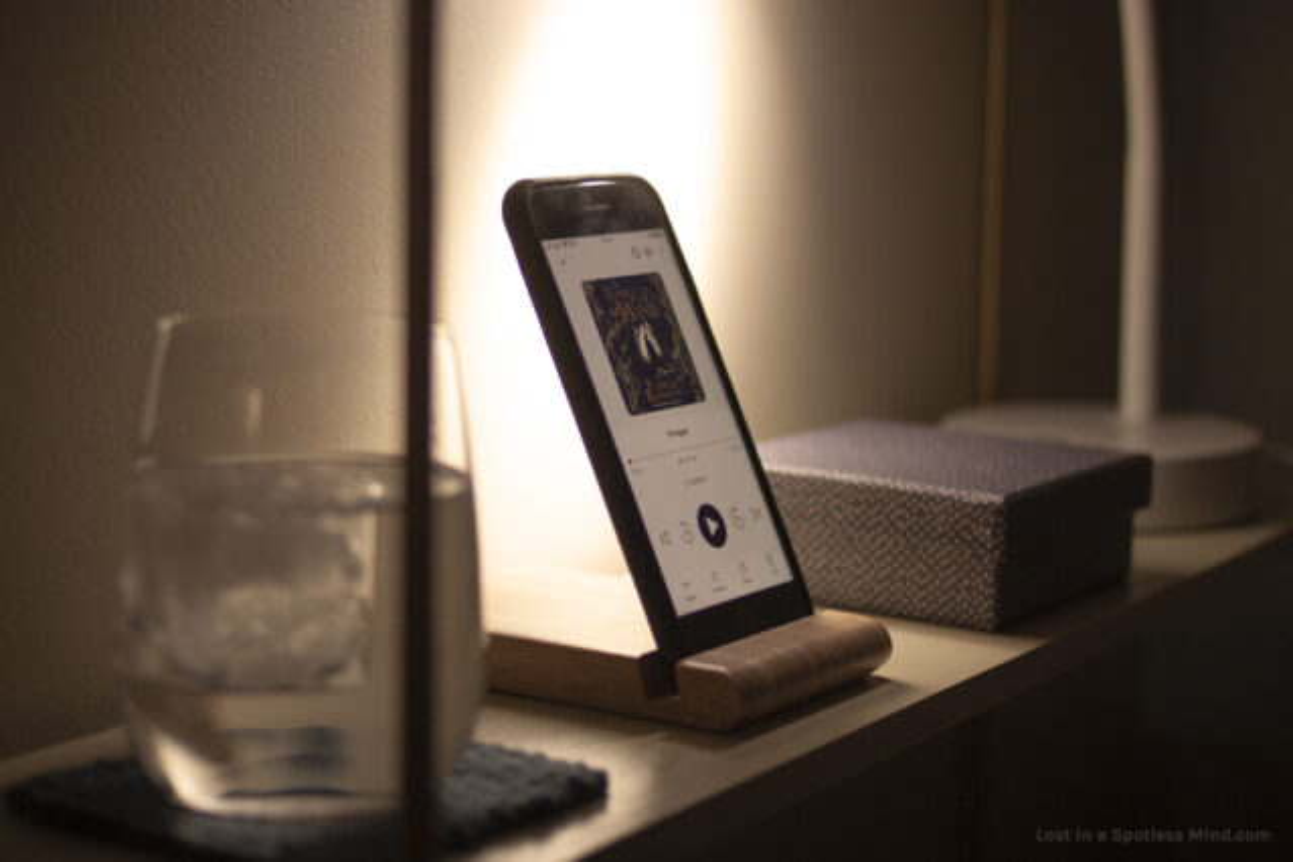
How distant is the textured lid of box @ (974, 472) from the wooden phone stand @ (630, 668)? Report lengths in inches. 6.5 inches
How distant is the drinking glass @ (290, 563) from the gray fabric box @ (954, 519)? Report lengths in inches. 10.0 inches
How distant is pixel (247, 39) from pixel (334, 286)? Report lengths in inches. 3.0 inches
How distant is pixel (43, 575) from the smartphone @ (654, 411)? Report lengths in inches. 6.6 inches
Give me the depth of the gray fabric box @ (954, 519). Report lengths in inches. 28.8 inches
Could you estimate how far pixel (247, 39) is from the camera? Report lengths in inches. 26.0 inches
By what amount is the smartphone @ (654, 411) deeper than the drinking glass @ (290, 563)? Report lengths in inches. 5.3 inches
